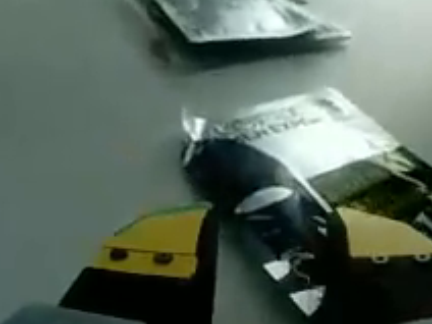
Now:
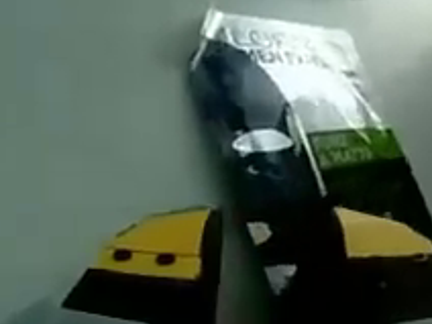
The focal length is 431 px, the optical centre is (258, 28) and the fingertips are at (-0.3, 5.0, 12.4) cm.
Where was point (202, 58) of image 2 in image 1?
[193, 155]
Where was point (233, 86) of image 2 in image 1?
[225, 167]
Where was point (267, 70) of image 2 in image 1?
[255, 145]
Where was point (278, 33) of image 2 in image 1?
[259, 114]
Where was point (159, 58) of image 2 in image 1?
[156, 165]
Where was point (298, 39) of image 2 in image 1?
[281, 111]
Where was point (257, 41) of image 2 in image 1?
[240, 127]
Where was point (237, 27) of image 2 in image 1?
[219, 123]
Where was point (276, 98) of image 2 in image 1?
[268, 164]
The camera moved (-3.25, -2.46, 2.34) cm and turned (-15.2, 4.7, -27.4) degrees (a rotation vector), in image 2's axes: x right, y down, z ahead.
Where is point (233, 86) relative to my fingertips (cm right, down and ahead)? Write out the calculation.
In image 1: (225, 167)
Lens distortion: small
Without the rotation = (225, 167) rotated by (15.2, -4.7, 27.4) degrees = (160, 16)
Parallax in x = 160 − 233 = -73 px
Pixels from centre = 160 − 258 = -98 px
Depth = (focal length × move right − pixels from centre × move ahead) ÷ parallax = (431 × (-3.25) − (-98) × 2.34) ÷ (-73) = (-1400.75 − (-229.32)) ÷ (-73) = -1171.43 ÷ (-73) = 16.0 cm
Right of the camera = (x − centre x) × depth ÷ focal length = (233 − 258) × 16.0 ÷ 431 = -0.9 cm
Down from the camera = (y − centre y) × depth ÷ focal length = (86 − 28) × 16.0 ÷ 431 = 2.2 cm
From the fingertips = (right, down, depth) − fingertips = (-0.9, 2.2, 16.0) − (-0.3, 5.0, 12.4) = (-0.6, -2.8, 3.6) cm
Between the fingers? no
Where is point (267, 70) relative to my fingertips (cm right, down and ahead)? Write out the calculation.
In image 1: (255, 145)
Lens distortion: small
Without the rotation = (255, 145) rotated by (15.2, -4.7, 27.4) degrees = (196, 10)
Parallax in x = 196 − 267 = -71 px
Pixels from centre = 196 − 258 = -62 px
Depth = (focal length × move right − pixels from centre × move ahead) ÷ parallax = (431 × (-3.25) − (-62) × 2.34) ÷ (-71) = (-1400.75 − (-145.08)) ÷ (-71) = -1255.67 ÷ (-71) = 17.7 cm
Right of the camera = (x − centre x) × depth ÷ focal length = (267 − 258) × 17.7 ÷ 431 = 0.4 cm
Down from the camera = (y − centre y) × depth ÷ focal length = (70 − 28) × 17.7 ÷ 431 = 1.7 cm
From the fingertips = (right, down, depth) − fingertips = (0.4, 1.7, 17.7) − (-0.3, 5.0, 12.4) = (0.7, -3.3, 5.3) cm
Between the fingers? no
